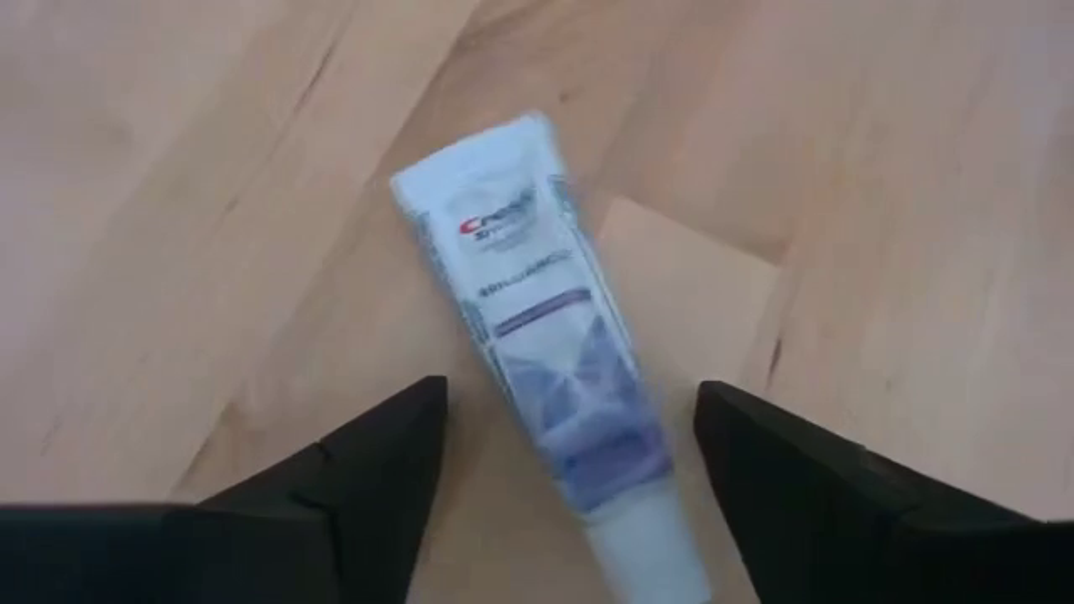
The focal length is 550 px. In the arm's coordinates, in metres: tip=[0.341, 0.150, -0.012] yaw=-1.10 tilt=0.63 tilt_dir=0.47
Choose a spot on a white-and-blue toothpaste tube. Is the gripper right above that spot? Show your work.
White-and-blue toothpaste tube: pixel (522, 317)
Going straight down, the gripper lands at: (586, 398)
Offset right in the picture ≈ -0.012 m
Offset up in the picture ≈ 0.013 m
Picture right, in the arm's axes = (cos(yaw), sin(yaw)) = (cos(-1.10), sin(-1.10)) = (0.454, -0.891)
Picture up, in the arm's axes = (-sin(yaw), cos(yaw)) = (0.891, 0.454)
Move = offset right * picture right + offset up * picture up = -0.012 * (0.454, -0.891) + 0.013 * (0.891, 0.454) = (0.006, 0.017) m
Goal = tip + move = (0.341, 0.150) + (0.006, 0.017) = (0.347, 0.167) m
Length of the move = sqrt(0.006^2 + 0.017^2) = 0.018 m
Lined up (within 0.02 m)? 0.018 < 0.02, so yes
